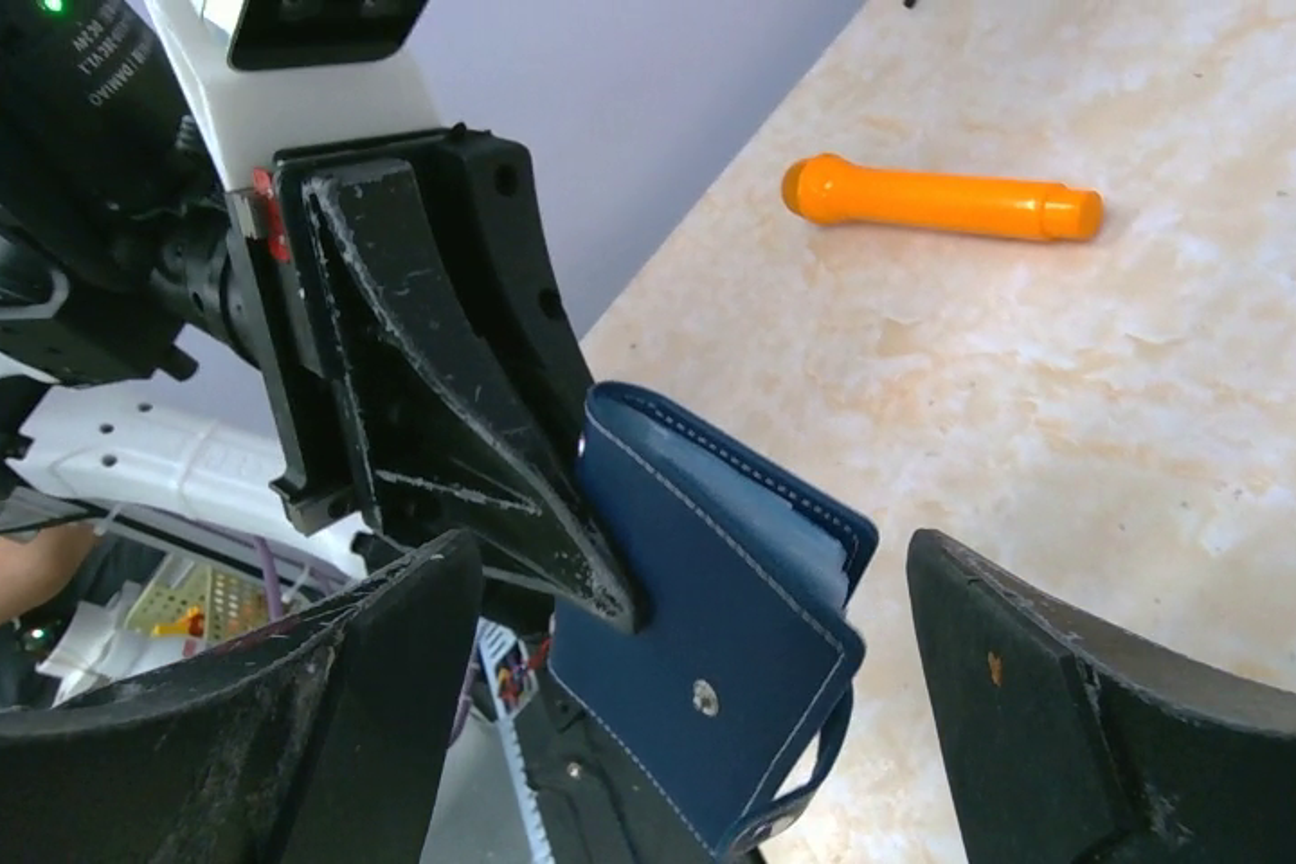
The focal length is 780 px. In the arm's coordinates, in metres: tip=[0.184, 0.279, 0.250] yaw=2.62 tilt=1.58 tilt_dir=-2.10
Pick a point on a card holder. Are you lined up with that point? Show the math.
Card holder: pixel (717, 692)
Going straight down, the gripper lands at: (724, 565)
Error right in the image ≈ -0.023 m
Error up in the image ≈ -0.011 m
Image right, in the arm's axes = (cos(yaw), sin(yaw)) = (cos(2.62), sin(2.62)) = (-0.867, 0.498)
Image up, in the arm's axes = (-sin(yaw), cos(yaw)) = (-0.498, -0.867)
Move = error right * image right + error up * image up = -0.023 * (-0.867, 0.498) + (-0.011) * (-0.498, -0.867) = (0.025, -0.002) m
Target = tip + move = (0.184, 0.279) + (0.025, -0.002) = (0.209, 0.277) m
Distance to move = sqrt(0.025^2 + (-0.002)^2) = 0.025 m
Lined up (within 0.02 m)? 0.025 >= 0.02, so no
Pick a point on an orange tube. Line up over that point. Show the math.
Orange tube: pixel (839, 189)
Going straight down, the gripper lands at: (724, 565)
Error right in the image ≈ -0.031 m, after correcting for the viewing angle (in raw pixels, the point is right of the landing spot)
Error up in the image ≈ 0.387 m
Image right, in the arm's axes = (cos(yaw), sin(yaw)) = (cos(2.62), sin(2.62)) = (-0.867, 0.498)
Image up, in the arm's axes = (-sin(yaw), cos(yaw)) = (-0.498, -0.867)
Move = error right * image right + error up * image up = -0.031 * (-0.867, 0.498) + 0.387 * (-0.498, -0.867) = (-0.166, -0.351) m
Target = tip + move = (0.184, 0.279) + (-0.166, -0.351) = (0.018, -0.072) m
Distance to move = sqrt((-0.166)^2 + (-0.351)^2) = 0.388 m
Lined up to begin with (within 0.02 m)? 0.388 >= 0.02, so no
